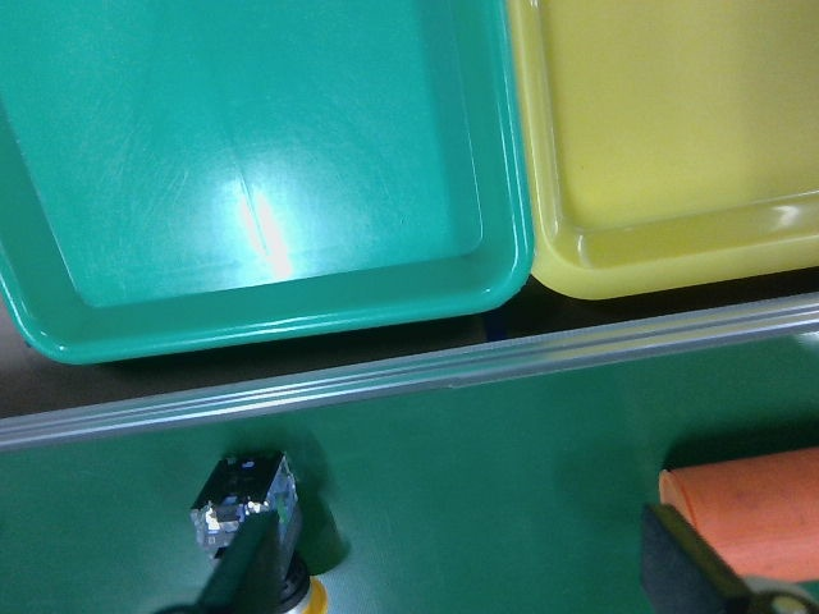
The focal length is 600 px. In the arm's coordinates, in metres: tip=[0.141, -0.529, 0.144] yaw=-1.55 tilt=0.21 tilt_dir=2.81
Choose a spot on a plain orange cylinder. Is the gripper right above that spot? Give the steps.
Plain orange cylinder: pixel (751, 505)
Where the gripper would land: (456, 390)
Gap right in the image ≈ 0.107 m
Gap up in the image ≈ -0.033 m
Image right, in the arm's axes = (cos(yaw), sin(yaw)) = (cos(-1.55), sin(-1.55)) = (0.021, -1.000)
Image up, in the arm's axes = (-sin(yaw), cos(yaw)) = (1.000, 0.021)
Move = gap right × image right + gap up × image up = 0.107 × (0.021, -1.000) + (-0.033) × (1.000, 0.021) = (-0.031, -0.108) m
New position = tip + move = (0.141, -0.529) + (-0.031, -0.108) = (0.110, -0.637) m
Distance to move = √((-0.031)² + (-0.108)²) = 0.112 m
Lined up (within 0.02 m)? 0.112 ≥ 0.02, so no
